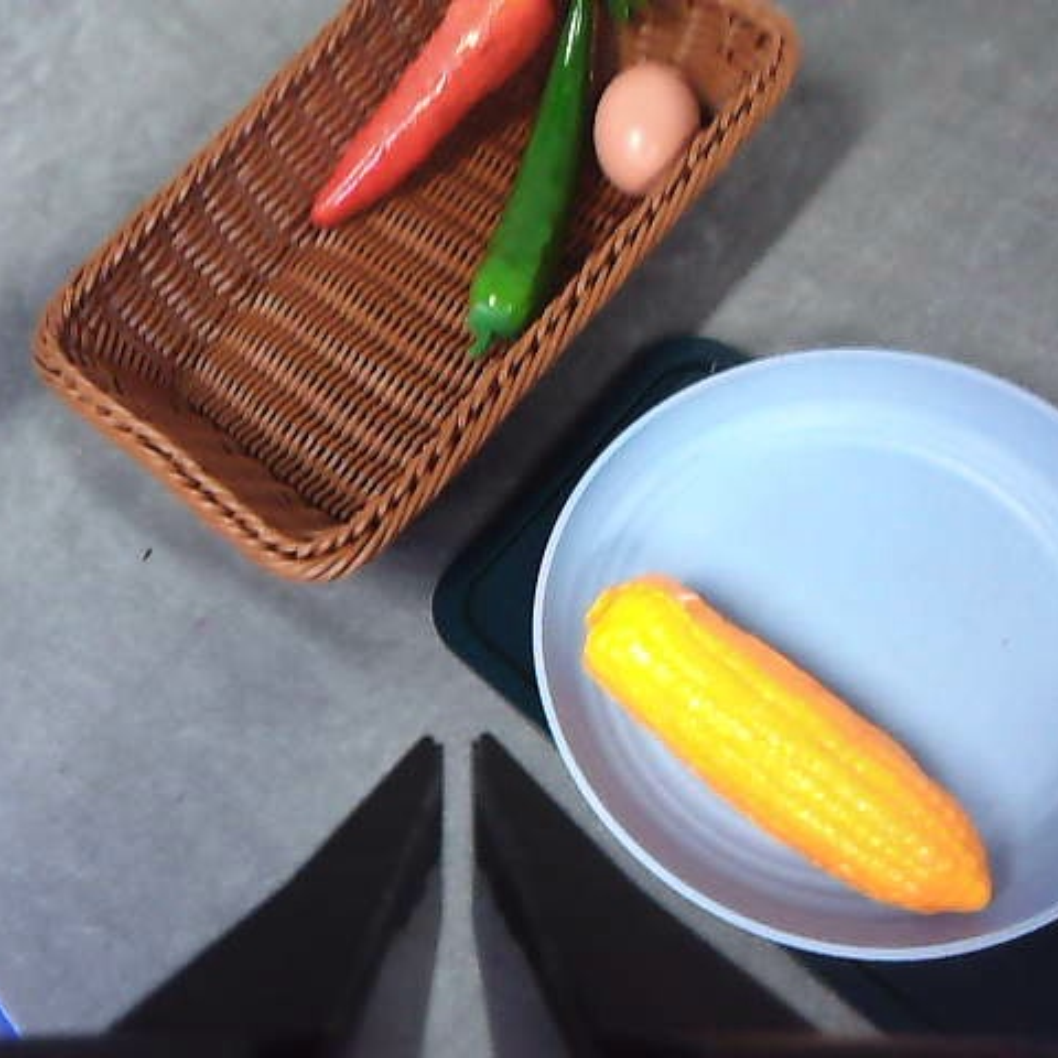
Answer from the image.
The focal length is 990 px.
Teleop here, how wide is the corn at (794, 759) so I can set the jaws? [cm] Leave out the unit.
4.4
